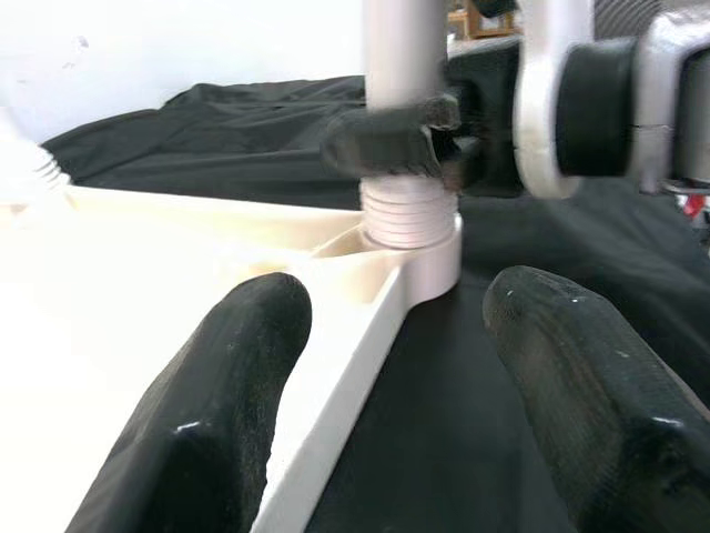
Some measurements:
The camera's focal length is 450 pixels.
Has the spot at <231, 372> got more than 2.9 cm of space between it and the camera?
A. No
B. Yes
B
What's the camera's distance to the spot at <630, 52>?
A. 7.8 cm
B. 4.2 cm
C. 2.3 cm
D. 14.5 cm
D
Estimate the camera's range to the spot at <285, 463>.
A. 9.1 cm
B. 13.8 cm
B
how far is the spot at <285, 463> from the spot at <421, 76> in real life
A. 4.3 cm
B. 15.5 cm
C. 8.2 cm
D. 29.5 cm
B
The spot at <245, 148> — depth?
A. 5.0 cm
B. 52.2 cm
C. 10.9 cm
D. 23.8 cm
B
